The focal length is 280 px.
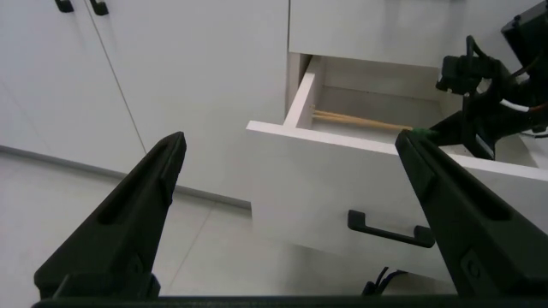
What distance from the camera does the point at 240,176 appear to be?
68.3 cm

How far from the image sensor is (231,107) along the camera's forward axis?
1.856 ft

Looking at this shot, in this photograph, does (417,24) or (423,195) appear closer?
(423,195)

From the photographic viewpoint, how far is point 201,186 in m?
0.744

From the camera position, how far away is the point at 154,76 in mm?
569

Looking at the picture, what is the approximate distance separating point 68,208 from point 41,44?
469 millimetres

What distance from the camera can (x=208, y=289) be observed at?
676 mm

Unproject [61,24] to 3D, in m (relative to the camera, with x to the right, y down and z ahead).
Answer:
(-0.417, -0.266, 0.551)

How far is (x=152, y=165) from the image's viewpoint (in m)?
0.105

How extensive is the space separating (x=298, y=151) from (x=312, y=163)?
23 mm

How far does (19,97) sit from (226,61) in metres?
0.606

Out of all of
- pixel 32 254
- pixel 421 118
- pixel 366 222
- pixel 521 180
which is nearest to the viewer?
pixel 521 180

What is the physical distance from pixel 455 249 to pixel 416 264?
350 millimetres

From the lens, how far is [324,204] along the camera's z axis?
1.171 feet

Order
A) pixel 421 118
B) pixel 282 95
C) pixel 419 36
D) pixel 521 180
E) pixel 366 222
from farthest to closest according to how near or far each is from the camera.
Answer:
pixel 421 118 > pixel 282 95 > pixel 419 36 > pixel 366 222 > pixel 521 180

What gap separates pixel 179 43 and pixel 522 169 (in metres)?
0.523

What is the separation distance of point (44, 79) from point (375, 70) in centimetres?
76.7

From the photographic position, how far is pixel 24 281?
69.3 cm

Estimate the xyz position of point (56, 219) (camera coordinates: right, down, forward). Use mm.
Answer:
(-625, 174, 807)

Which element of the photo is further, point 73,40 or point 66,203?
point 66,203

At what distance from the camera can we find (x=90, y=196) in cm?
85.7

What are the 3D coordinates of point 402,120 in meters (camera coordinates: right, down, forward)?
(0.283, -0.085, 0.614)

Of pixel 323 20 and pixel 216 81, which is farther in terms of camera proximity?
pixel 216 81
